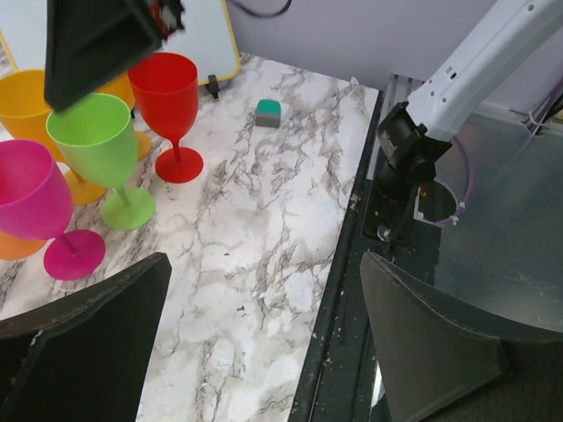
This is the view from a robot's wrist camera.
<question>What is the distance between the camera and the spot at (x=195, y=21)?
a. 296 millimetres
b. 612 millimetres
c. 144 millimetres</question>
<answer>b. 612 millimetres</answer>
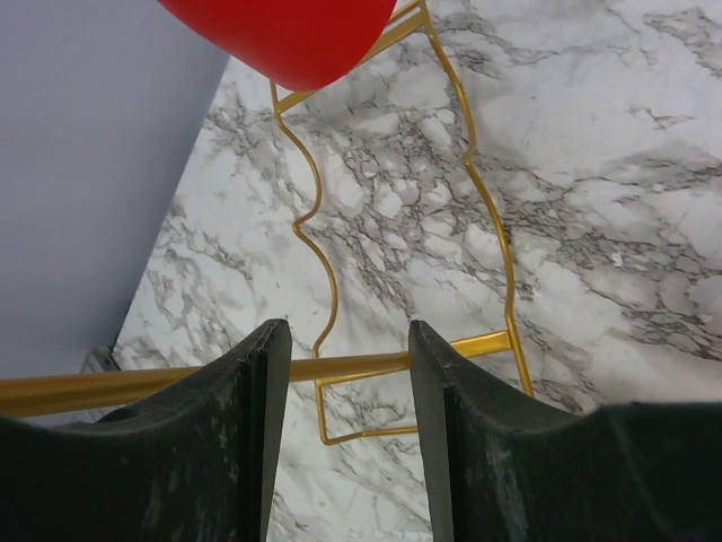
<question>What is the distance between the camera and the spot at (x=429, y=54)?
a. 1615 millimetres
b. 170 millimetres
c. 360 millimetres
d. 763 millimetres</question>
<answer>c. 360 millimetres</answer>
